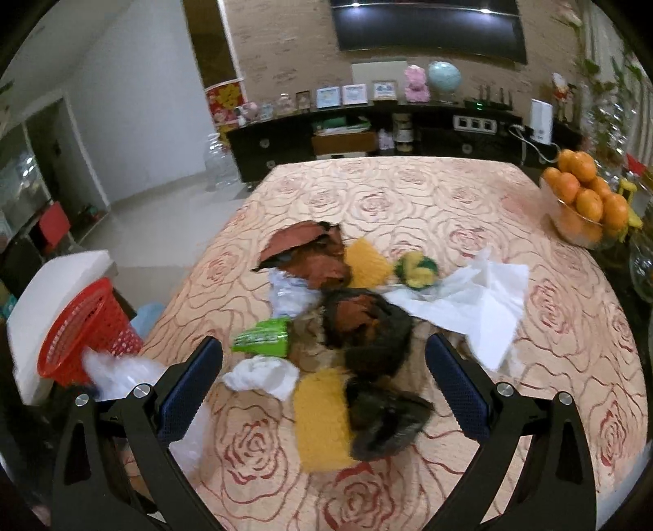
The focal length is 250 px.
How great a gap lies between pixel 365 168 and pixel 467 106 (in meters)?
0.99

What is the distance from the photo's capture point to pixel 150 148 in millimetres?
1883

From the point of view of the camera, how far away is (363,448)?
0.12 m

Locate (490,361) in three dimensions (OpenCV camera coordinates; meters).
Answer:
(0.122, 0.068, 0.147)

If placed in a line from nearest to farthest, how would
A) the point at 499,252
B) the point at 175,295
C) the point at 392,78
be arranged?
the point at 499,252 → the point at 175,295 → the point at 392,78

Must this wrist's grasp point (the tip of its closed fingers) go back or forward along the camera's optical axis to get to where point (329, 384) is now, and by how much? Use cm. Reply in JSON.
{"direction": "forward", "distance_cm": 4.4}

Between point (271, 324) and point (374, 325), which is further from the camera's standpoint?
point (271, 324)

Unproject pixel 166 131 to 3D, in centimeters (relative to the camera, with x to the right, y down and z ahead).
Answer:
(-146.7, -128.4, 174.5)

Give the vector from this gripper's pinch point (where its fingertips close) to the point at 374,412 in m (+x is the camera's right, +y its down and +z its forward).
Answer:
(0.030, 0.054, 0.009)

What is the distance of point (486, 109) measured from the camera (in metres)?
0.89

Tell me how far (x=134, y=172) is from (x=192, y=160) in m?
0.97

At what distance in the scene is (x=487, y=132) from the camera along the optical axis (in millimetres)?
934

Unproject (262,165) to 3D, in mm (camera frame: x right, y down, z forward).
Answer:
(-371, -626, 1397)

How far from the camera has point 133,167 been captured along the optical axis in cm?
207.0

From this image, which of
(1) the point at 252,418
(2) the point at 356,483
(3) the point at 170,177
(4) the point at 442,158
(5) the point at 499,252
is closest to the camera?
(2) the point at 356,483

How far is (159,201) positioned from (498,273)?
261.1 cm

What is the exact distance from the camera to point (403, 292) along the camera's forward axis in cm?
21.6

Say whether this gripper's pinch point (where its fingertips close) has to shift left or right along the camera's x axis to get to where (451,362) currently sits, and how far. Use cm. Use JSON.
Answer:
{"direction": "right", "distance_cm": 4.9}

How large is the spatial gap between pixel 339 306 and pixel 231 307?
0.499 feet

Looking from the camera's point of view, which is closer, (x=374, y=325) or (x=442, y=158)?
(x=374, y=325)

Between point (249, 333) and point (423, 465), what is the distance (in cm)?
18.5

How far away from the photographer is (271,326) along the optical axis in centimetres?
21.6

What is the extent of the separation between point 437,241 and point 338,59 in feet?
5.23

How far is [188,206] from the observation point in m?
1.69

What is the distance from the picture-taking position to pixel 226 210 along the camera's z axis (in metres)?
1.45

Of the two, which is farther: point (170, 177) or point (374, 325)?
point (170, 177)

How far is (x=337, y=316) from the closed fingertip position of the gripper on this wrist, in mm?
72
